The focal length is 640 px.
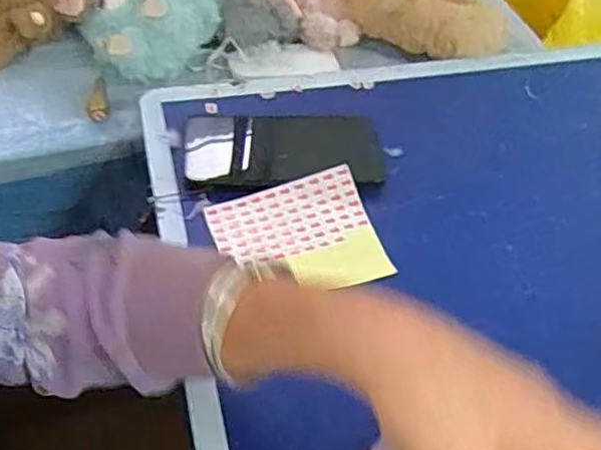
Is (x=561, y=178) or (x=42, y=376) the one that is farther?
(x=561, y=178)

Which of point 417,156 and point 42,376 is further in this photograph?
point 417,156

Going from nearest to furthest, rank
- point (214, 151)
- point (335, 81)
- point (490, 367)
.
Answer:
point (490, 367), point (214, 151), point (335, 81)

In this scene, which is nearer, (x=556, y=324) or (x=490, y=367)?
(x=490, y=367)

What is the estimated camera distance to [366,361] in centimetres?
27.9

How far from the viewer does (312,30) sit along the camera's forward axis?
26.10 inches

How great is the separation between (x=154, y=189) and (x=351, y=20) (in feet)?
1.018

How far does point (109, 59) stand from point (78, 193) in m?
0.132

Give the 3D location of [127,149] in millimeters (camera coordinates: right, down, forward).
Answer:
(-159, -69, 578)

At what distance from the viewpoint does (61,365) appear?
337mm

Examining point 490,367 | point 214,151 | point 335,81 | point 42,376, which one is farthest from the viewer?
point 335,81

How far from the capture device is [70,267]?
1.072ft

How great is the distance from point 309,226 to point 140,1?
0.926 feet

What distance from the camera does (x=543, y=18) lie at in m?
1.104

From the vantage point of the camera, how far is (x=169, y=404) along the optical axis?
2.968 feet

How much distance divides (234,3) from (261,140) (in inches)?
6.72

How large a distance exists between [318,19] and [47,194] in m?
0.323

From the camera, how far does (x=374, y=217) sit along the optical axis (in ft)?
1.698

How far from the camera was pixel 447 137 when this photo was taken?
572 mm

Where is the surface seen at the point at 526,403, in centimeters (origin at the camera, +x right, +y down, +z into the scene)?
(9.9, 7.9, 28.4)

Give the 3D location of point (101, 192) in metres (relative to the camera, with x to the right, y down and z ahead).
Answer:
(-0.186, -0.030, 0.585)

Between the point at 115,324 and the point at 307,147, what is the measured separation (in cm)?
25.7

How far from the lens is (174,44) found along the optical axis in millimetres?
604
